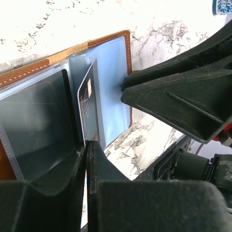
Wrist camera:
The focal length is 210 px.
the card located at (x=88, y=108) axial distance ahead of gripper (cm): 2
